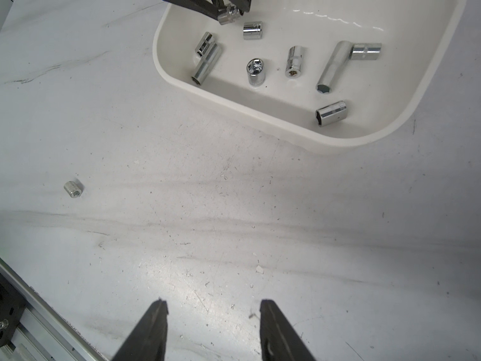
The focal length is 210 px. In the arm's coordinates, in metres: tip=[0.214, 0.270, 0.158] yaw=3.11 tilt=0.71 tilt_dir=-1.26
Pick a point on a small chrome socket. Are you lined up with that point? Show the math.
Small chrome socket: at (256, 73)
Spot straight below the gripper: (252, 267)
Error right in the picture ≈ 0.012 m
Error up in the picture ≈ 0.204 m
Picture right, in the arm's axes = (cos(yaw), sin(yaw)) = (cos(3.11), sin(3.11)) = (-1.000, 0.032)
Picture up, in the arm's axes = (-sin(yaw), cos(yaw)) = (-0.032, -1.000)
Move = error right × picture right + error up × picture up = 0.012 × (-1.000, 0.032) + 0.204 × (-0.032, -1.000) = (-0.019, -0.204) m
New position = tip + move = (0.214, 0.270) + (-0.019, -0.204) = (0.195, 0.066) m
Distance to move = √((-0.019)² + (-0.204)²) = 0.205 m
Lined up (within 0.02 m)? 0.205 ≥ 0.02, so no
